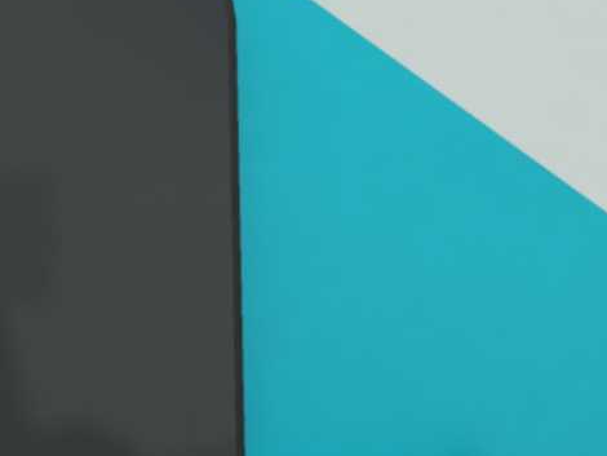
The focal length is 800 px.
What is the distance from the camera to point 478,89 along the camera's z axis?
159 mm

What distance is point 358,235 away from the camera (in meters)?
0.149

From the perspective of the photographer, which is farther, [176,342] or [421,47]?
[421,47]

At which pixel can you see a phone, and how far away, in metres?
(83, 260), 0.124 metres

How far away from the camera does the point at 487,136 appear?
0.520ft

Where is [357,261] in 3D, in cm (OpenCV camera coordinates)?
(1.0, 0.6, 14.9)

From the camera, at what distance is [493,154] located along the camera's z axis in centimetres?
15.9

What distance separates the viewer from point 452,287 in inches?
6.13

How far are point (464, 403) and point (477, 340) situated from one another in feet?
0.042

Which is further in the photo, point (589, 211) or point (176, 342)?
point (589, 211)

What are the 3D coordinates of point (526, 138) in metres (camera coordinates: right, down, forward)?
(0.046, -0.018, 0.163)

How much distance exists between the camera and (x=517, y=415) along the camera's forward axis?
160 millimetres

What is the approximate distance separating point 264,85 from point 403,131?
0.028 meters

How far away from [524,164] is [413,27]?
3.5 centimetres

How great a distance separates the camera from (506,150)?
0.160 metres

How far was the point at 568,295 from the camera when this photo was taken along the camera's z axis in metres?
0.165
